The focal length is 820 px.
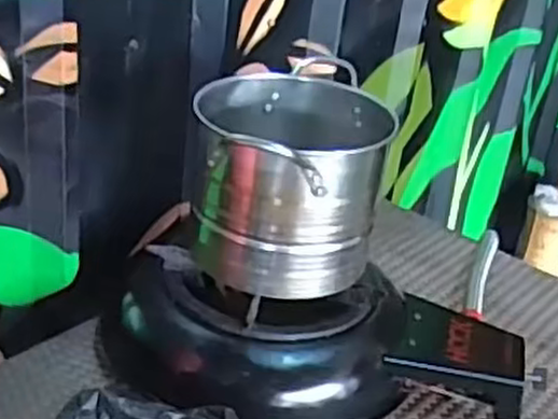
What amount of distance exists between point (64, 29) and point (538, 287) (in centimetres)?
79.4

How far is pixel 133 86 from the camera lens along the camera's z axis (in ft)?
3.279

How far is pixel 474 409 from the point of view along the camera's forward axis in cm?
96.3

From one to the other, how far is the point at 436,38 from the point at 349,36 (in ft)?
1.128

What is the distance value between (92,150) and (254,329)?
11.58 inches

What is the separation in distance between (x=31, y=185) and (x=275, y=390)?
14.17 inches

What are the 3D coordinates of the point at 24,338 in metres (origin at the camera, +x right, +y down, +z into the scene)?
(-0.310, 0.157, 0.971)

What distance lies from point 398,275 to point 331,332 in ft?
1.165

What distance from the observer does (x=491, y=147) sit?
1.956 m

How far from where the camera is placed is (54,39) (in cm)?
85.3

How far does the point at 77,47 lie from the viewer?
87.9 cm

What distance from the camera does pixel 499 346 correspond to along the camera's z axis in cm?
94.9

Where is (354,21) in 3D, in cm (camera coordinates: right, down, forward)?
(11.6, -28.9, 129.3)

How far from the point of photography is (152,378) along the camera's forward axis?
2.981 feet

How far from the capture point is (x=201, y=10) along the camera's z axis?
1029mm

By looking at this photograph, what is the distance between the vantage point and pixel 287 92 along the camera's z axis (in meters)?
0.950

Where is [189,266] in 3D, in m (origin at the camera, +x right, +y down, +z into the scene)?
(-0.105, 0.066, 0.942)

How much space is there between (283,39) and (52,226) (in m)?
0.458
